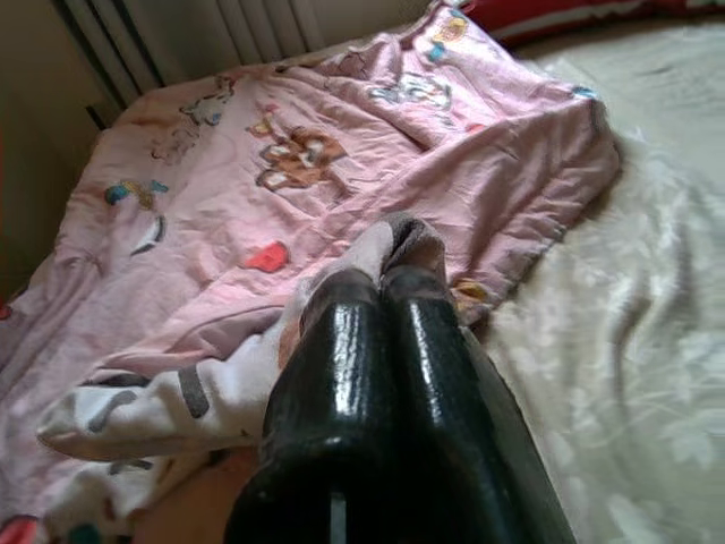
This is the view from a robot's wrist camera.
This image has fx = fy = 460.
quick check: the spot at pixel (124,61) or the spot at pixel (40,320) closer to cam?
the spot at pixel (40,320)

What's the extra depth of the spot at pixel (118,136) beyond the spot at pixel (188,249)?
about 31.8 cm

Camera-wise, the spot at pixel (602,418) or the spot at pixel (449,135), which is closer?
the spot at pixel (602,418)

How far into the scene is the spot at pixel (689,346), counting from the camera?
about 40.1 cm

